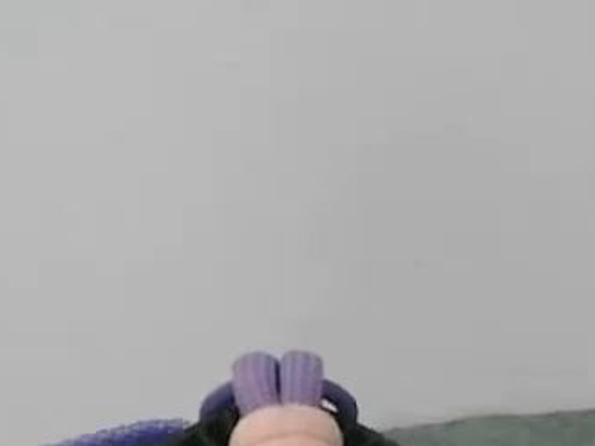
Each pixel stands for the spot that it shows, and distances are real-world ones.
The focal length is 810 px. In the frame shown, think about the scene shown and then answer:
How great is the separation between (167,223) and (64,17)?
12.4cm

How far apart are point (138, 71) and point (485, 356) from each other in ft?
0.88

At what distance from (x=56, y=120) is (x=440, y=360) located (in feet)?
0.88

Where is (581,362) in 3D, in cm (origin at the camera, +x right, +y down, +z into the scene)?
(17.9, 8.8, 50.2)

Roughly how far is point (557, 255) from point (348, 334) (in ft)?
0.45

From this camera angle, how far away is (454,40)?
45.8 cm

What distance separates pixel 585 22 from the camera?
0.46 m

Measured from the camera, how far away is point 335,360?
0.50m

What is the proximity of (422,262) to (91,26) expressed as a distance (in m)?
0.23

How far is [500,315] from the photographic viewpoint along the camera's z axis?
1.623ft

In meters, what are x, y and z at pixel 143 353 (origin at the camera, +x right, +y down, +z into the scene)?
(-0.093, 0.080, 0.500)

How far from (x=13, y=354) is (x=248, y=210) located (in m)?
0.17

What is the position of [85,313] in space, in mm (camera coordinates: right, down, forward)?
(-126, 54, 494)

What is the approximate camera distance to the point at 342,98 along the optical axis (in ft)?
1.52

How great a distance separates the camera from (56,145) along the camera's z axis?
0.47 metres

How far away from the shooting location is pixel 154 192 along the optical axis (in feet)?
1.57

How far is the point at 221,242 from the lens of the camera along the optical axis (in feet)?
1.59

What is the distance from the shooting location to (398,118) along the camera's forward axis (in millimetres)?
467
